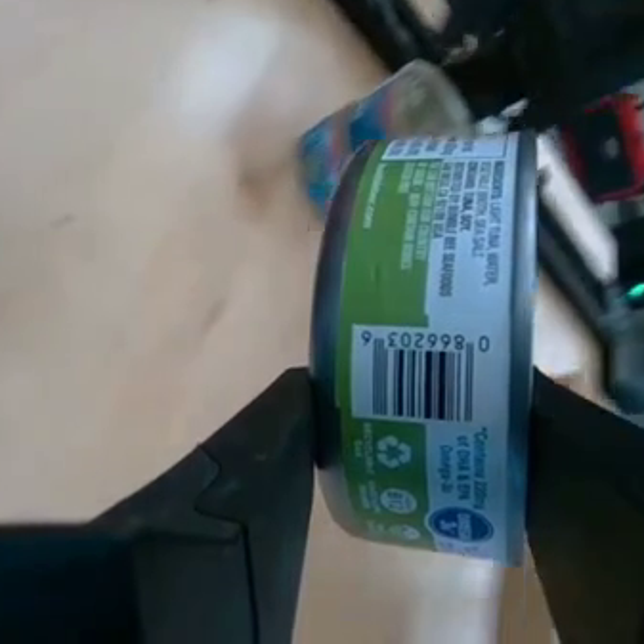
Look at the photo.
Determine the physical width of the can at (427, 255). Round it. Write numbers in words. three centimetres
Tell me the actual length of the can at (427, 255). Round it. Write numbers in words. seven centimetres
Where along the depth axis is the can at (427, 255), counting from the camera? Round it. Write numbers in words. ten centimetres
